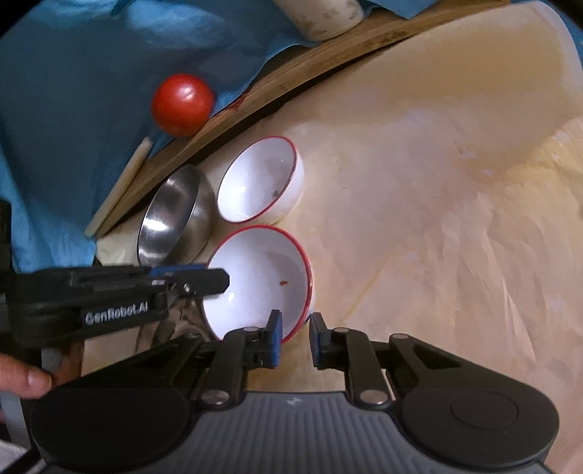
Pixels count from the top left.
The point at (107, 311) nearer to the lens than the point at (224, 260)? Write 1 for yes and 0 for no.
1
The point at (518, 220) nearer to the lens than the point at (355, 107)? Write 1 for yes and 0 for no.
1
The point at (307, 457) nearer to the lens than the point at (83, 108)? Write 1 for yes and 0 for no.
1
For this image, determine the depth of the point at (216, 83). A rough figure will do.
0.25m
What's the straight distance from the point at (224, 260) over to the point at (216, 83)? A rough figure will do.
0.20m
